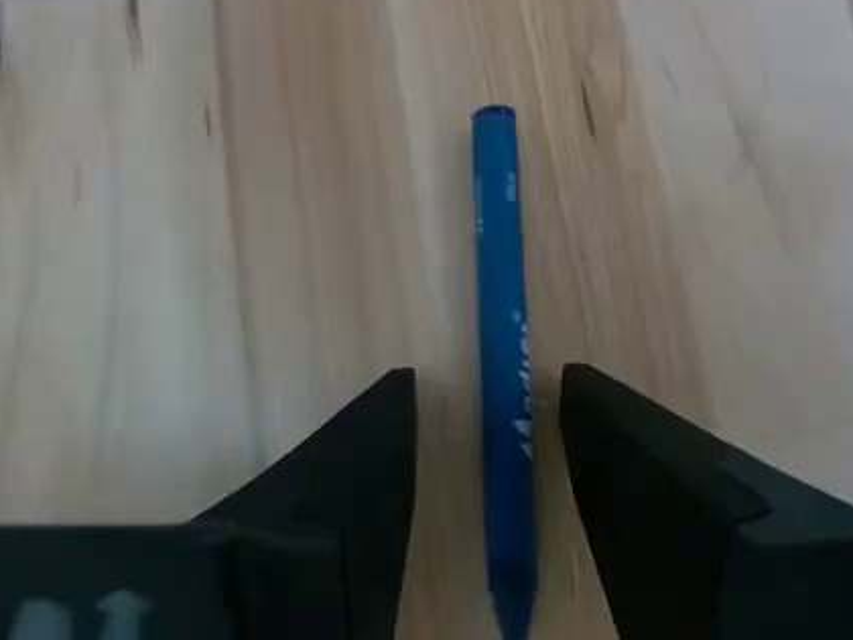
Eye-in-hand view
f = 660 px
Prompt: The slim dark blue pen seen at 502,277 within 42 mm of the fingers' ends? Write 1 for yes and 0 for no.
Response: 1

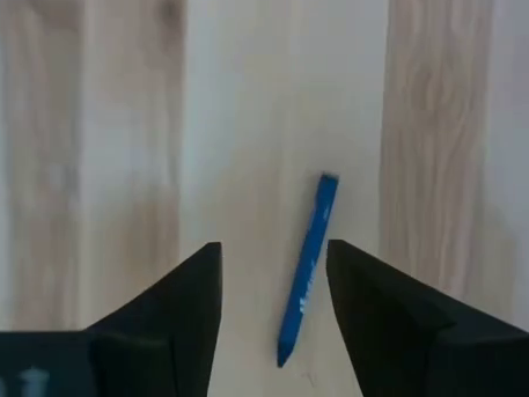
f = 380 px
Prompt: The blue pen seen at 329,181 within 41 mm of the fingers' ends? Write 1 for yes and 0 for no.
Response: 0

